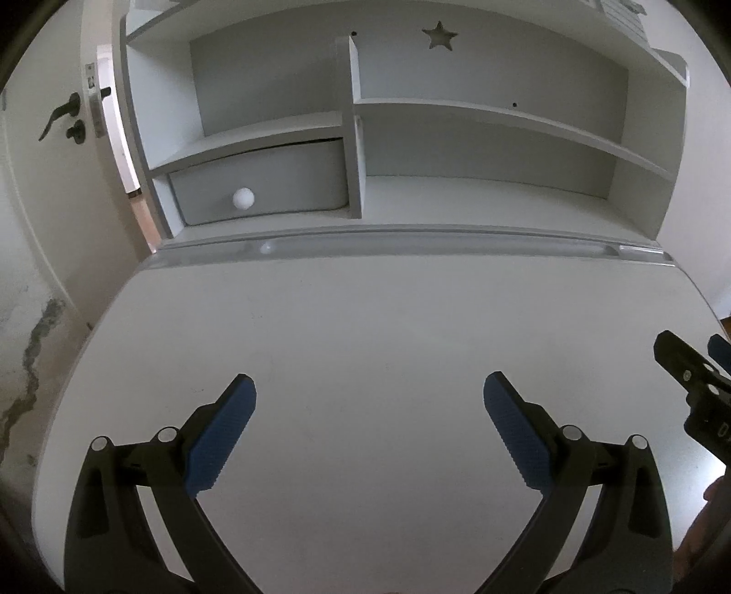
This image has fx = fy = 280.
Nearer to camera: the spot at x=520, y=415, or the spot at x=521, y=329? spot at x=520, y=415
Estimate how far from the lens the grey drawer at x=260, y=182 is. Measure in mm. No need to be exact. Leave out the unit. 259
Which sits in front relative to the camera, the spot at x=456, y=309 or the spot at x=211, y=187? spot at x=456, y=309
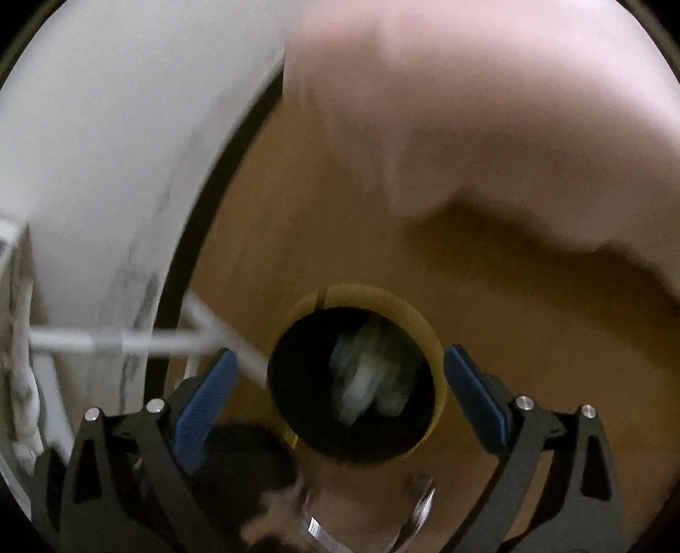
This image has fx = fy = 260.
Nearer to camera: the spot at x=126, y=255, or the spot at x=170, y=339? spot at x=170, y=339
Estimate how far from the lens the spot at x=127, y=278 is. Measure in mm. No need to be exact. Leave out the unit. 631
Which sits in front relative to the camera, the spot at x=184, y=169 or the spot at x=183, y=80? spot at x=183, y=80
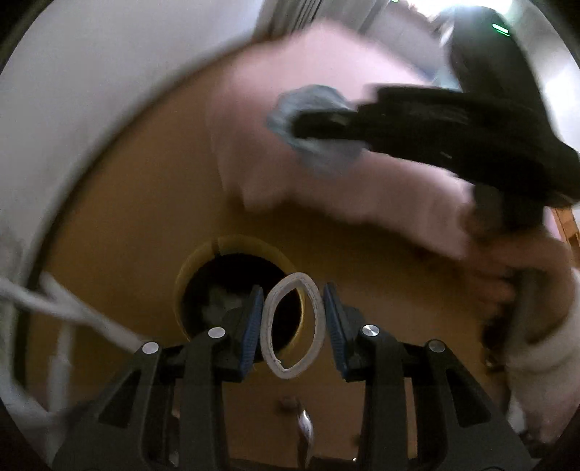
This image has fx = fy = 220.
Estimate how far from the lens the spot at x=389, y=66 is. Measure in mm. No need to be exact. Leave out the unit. 749
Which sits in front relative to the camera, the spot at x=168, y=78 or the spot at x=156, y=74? spot at x=156, y=74
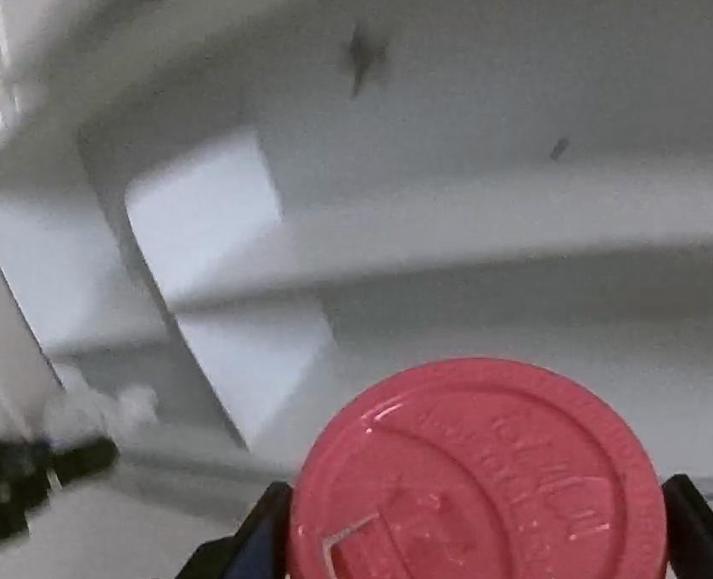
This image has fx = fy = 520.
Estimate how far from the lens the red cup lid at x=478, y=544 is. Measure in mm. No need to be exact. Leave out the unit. 81
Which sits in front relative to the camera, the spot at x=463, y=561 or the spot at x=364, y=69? spot at x=463, y=561
